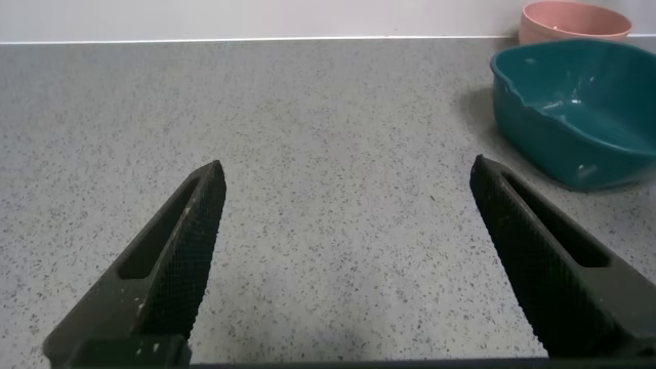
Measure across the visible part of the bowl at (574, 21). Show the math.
Real size ≈ 15.5 cm
Edges: (520, 23), (628, 18)
Size in pixels = √((628 − 520)² + (23 − 18)²) = 108 px
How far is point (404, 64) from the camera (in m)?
0.53
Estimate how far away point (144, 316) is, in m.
0.07
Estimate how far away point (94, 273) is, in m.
0.27
